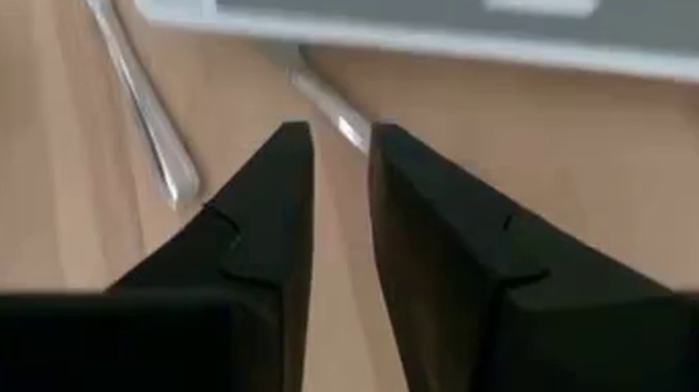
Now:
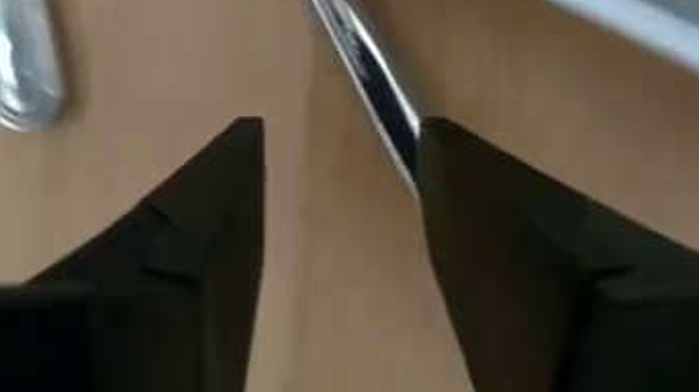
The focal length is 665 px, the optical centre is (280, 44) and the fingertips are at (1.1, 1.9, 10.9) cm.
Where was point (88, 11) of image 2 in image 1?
[203, 142]
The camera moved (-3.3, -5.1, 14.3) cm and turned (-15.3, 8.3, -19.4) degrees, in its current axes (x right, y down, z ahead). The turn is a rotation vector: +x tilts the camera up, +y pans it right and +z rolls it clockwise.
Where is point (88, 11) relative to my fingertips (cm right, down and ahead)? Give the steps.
In image 1: (203, 142)
Lens distortion: small
With the camera's turn undone = (203, 142) rotated by (15.3, -8.3, 19.4) degrees = (105, -82)
Parallax in y = -82 − 11 = -93 px
Pixels from centre = -82 − 44 = -126 px
Depth = (focal length × move down − pixels from centre × move ahead) / parallax = (665 × (-5.1) − (-126) × 14.3) / (-93) = (-3391.5 − (-1801.8)) / (-93) = -1589.7 / (-93) = 17.1 cm
Right of the camera = (x − centre x) × depth / focal length = (88 − 280) × 17.1 / 665 = -4.9 cm
Down from the camera = (y − centre y) × depth / focal length = (11 − 44) × 17.1 / 665 = -0.8 cm
From the fingertips = (right, down, depth) − fingertips = (-4.9, -0.8, 17.1) − (1.1, 1.9, 10.9) = (-6.0, -2.7, 6.2) cm
Between the fingers? no
